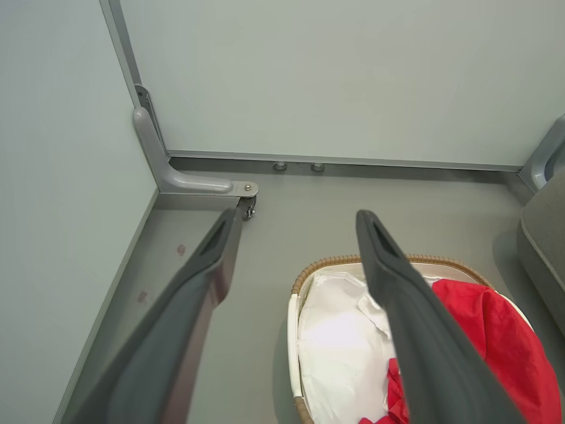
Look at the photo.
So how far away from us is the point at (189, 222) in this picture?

0.655 m

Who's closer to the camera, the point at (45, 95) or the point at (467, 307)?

the point at (45, 95)

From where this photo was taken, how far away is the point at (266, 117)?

0.632 m

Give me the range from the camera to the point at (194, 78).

0.567 m

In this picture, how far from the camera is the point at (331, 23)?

0.495 m

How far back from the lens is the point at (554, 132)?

0.645 m

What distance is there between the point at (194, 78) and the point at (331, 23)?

0.280 m

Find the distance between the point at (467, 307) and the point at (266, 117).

0.507 m

